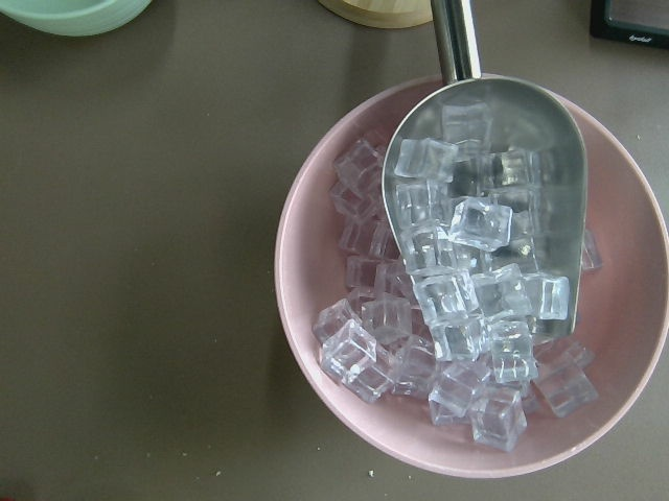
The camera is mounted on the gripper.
The point at (x=578, y=187) is at a depth of 23.8 cm.
Of the point at (x=278, y=321) and the point at (x=477, y=386), the shallower in depth is the point at (x=477, y=386).
The point at (x=114, y=324) is at a depth of 32.1 cm.
